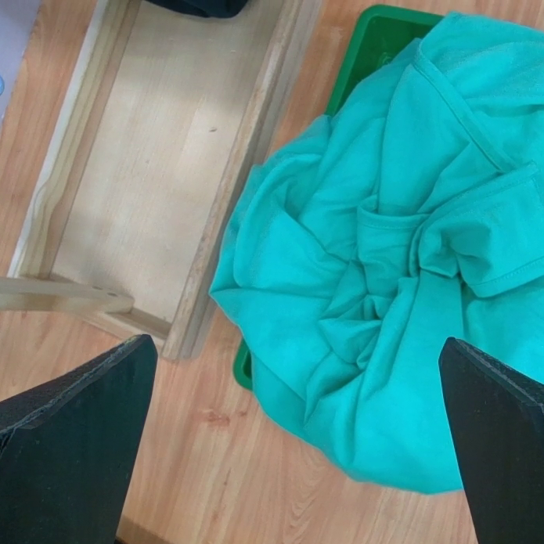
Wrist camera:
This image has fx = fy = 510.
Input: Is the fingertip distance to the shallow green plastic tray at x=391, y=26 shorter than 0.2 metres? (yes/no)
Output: no
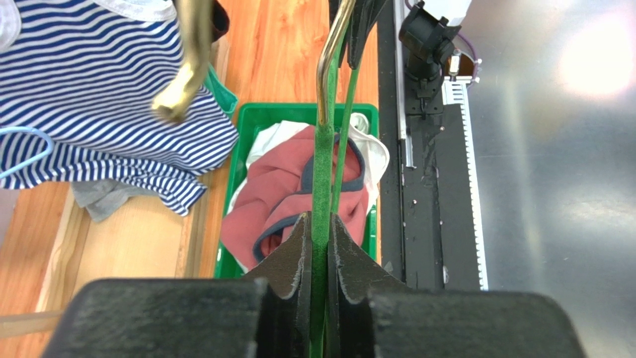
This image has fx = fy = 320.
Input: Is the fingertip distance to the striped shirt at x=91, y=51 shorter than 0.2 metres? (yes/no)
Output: no
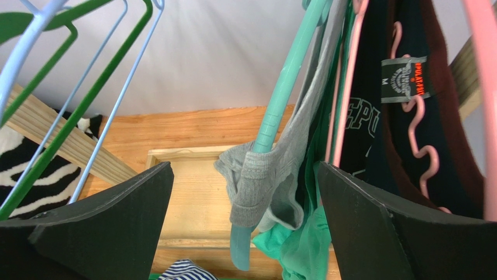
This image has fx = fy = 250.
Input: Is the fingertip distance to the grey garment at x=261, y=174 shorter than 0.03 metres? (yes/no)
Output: yes
